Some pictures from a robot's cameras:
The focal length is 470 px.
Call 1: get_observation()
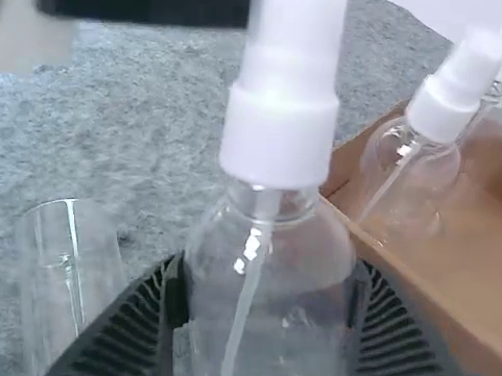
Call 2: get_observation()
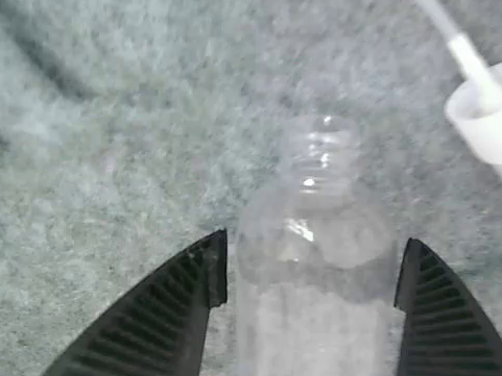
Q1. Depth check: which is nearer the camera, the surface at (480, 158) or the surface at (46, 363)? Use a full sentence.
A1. Between the surface at (46, 363) and the surface at (480, 158), the nearer to the camera turns out to be the surface at (480, 158).

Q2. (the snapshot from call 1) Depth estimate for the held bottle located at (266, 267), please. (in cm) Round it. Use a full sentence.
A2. The depth of the held bottle located at (266, 267) is 11 centimeters.

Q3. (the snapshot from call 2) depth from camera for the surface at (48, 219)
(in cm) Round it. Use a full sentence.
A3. The camera sees the surface at (48, 219) at a depth of 15 centimeters.

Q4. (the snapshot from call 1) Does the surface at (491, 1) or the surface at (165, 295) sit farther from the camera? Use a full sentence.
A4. Comparing how far the surface at (491, 1) and the surface at (165, 295) are from the camera, the farther is the surface at (491, 1).

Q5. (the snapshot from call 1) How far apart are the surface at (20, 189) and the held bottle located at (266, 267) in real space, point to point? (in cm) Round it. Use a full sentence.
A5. The straight-line distance between the surface at (20, 189) and the held bottle located at (266, 267) is 20 centimeters.

